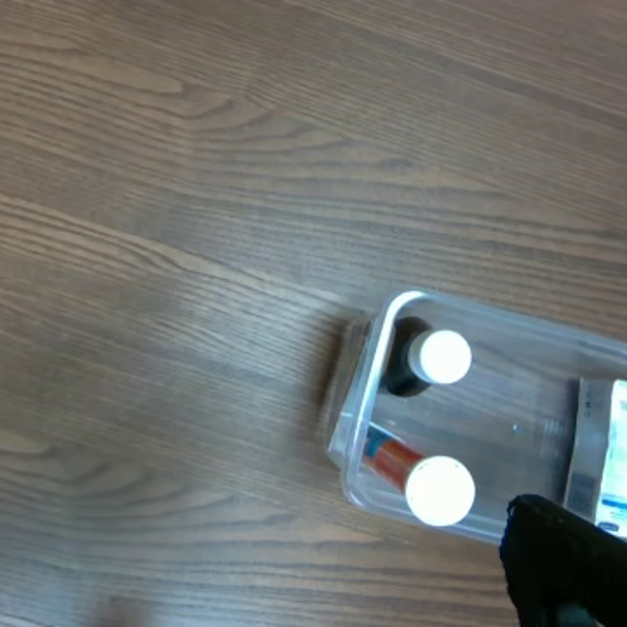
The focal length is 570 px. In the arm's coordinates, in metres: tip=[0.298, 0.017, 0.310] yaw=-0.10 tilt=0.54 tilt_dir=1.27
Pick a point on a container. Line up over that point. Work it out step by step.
Container: at (492, 420)
Where the gripper would land: (182, 393)
Gap right in the picture: about 0.235 m
Gap up in the picture: about -0.022 m
Picture right, in the arm's axes = (cos(yaw), sin(yaw)) = (cos(-0.10), sin(-0.10)) = (0.995, -0.100)
Picture up, in the arm's axes = (-sin(yaw), cos(yaw)) = (0.100, 0.995)
Move = gap right * picture right + gap up * picture up = 0.235 * (0.995, -0.100) + (-0.022) * (0.100, 0.995) = (0.232, -0.045) m
Goal = tip + move = (0.298, 0.017) + (0.232, -0.045) = (0.530, -0.028) m
Length of the move = sqrt(0.232^2 + (-0.045)^2) = 0.236 m
Lined up before the move (within 0.02 m)? 0.236 >= 0.02, so no
